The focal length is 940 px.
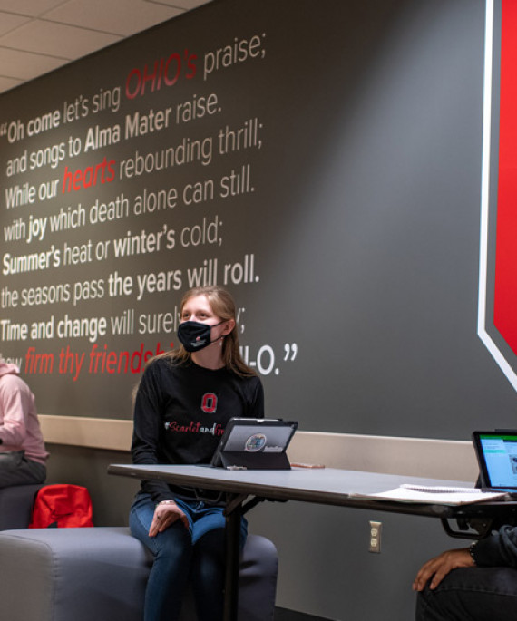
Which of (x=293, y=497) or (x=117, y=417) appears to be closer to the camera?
(x=293, y=497)

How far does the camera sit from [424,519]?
146 inches

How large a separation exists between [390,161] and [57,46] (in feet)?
8.84

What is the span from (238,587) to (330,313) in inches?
55.8

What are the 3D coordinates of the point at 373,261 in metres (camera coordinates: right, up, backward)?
(0.49, 0.21, -3.98)

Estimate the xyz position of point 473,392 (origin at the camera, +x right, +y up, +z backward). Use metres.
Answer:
(0.81, -0.31, -3.54)

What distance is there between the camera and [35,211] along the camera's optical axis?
6.31m

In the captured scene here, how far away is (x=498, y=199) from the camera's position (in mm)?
3508

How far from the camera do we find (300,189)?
4.37 metres

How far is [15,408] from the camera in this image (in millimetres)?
5270

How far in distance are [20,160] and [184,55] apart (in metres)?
1.87

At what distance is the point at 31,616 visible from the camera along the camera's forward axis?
2.95 metres

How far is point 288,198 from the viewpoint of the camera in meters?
4.42

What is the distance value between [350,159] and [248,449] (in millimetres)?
1631

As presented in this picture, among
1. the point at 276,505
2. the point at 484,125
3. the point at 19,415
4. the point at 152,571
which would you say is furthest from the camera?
the point at 19,415

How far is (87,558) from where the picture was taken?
118 inches

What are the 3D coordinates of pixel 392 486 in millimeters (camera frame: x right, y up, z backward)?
(368, -483, -2584)

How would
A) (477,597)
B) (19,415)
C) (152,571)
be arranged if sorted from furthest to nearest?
(19,415)
(152,571)
(477,597)

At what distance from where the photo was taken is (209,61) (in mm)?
4992

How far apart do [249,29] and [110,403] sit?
2240 millimetres

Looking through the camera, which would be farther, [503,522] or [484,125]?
[484,125]

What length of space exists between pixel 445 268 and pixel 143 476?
61.1 inches

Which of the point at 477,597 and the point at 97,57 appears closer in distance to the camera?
the point at 477,597
